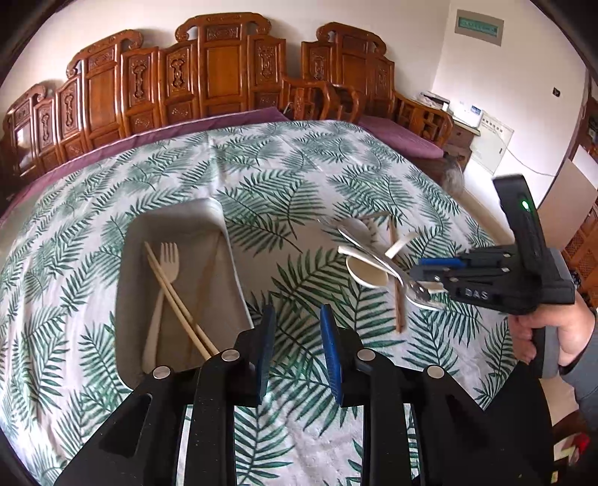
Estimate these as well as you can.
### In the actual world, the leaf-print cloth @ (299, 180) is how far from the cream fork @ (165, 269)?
Straight line: 27.6 cm.

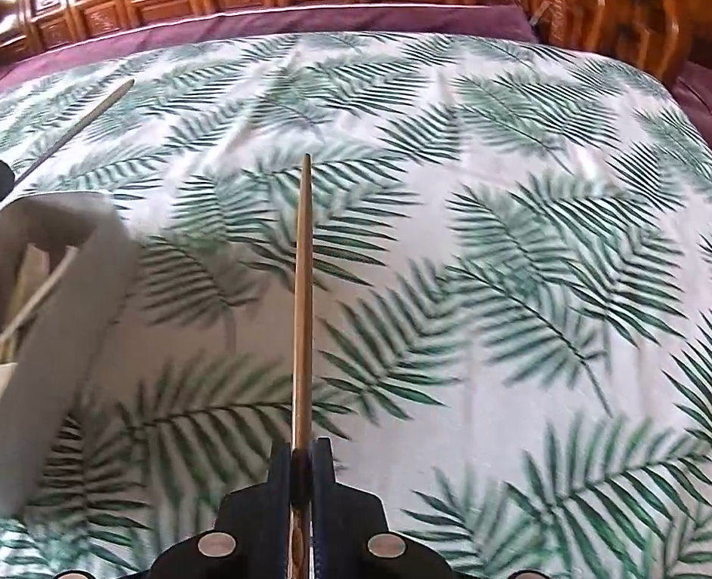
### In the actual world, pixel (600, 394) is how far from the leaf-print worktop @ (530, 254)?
Straight line: 10.2 cm.

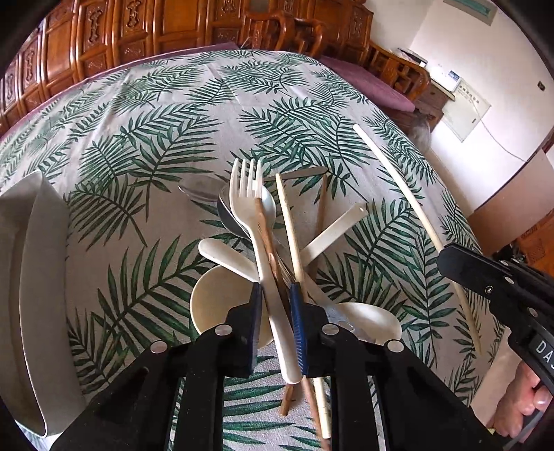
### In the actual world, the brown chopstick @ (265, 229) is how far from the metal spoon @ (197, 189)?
Straight line: 7.6 cm.

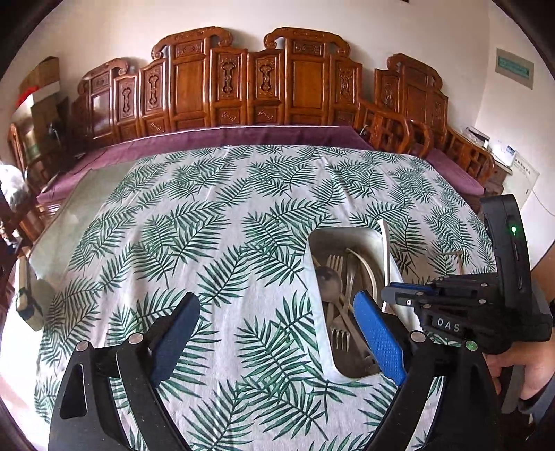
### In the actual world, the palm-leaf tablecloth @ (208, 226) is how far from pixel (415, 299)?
Straight line: 34.0 cm.

